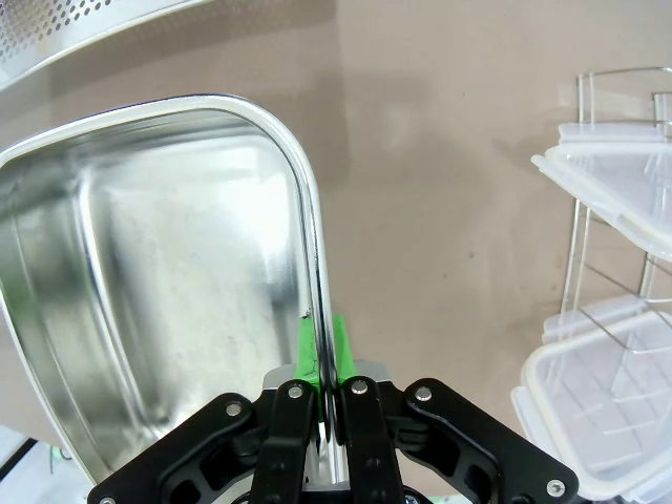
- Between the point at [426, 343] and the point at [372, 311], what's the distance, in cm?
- 5.7 centimetres
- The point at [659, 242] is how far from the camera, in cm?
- 12.3 centimetres
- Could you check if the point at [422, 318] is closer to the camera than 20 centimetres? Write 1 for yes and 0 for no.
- 0
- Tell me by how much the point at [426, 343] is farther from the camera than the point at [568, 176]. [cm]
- 13.2 centimetres
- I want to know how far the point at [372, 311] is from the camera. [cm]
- 30.9 centimetres
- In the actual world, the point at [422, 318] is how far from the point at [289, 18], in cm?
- 25.8 centimetres
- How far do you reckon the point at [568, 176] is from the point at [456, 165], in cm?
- 9.6 centimetres
